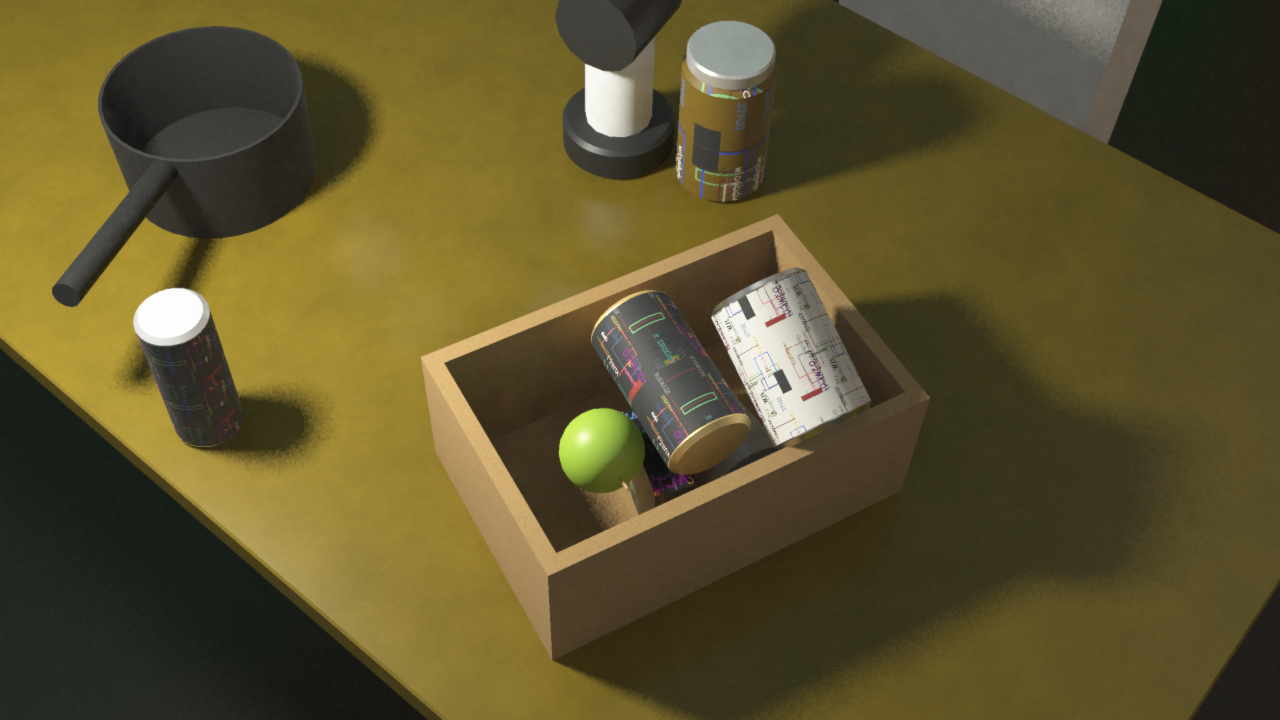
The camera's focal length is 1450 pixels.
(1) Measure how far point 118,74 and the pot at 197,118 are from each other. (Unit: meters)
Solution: roughly 0.10 m
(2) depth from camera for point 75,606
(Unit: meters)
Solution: About 2.07 m.
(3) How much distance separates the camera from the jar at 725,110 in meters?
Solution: Its depth is about 1.20 m.
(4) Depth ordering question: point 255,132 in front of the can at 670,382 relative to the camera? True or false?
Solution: False.
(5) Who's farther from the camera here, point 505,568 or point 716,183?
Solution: Point 716,183, I'd say.
